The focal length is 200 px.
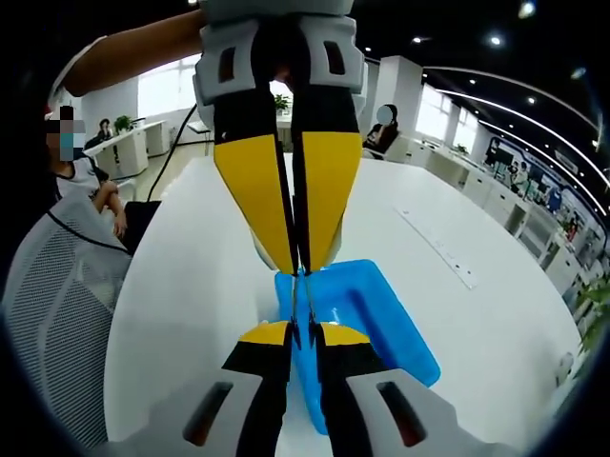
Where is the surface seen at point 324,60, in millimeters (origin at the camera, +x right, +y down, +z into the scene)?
(7, -74, 63)

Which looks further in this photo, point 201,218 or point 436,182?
point 436,182

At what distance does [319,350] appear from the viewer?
78 mm

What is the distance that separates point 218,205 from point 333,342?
0.39 m

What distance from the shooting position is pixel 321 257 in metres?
0.07

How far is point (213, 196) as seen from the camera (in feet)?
1.41

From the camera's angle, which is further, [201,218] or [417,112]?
[417,112]

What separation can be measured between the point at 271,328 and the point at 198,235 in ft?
0.93

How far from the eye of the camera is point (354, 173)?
0.07 m

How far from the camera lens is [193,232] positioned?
32.0 centimetres

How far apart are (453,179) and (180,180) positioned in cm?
319.6

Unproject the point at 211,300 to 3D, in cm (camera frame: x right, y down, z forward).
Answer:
(-12.0, 8.4, 22.2)

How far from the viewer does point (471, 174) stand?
72.61 inches

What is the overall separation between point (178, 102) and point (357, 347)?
4800 mm

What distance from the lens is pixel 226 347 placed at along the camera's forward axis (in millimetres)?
178

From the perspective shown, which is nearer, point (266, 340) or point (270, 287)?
point (266, 340)

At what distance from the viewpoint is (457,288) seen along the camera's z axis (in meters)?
0.28
